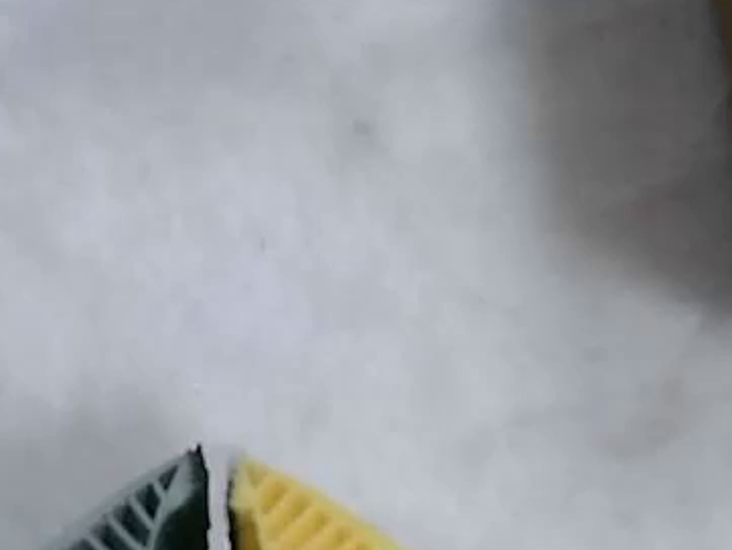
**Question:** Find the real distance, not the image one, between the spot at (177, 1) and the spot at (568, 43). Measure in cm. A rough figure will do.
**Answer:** 8 cm

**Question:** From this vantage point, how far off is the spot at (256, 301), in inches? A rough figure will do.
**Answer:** 7 in

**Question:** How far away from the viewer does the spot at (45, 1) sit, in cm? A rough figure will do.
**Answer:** 18 cm

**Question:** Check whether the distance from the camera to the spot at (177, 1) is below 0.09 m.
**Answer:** no

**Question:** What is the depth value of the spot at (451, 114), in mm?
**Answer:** 177 mm

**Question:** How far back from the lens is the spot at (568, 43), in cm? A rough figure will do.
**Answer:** 18 cm

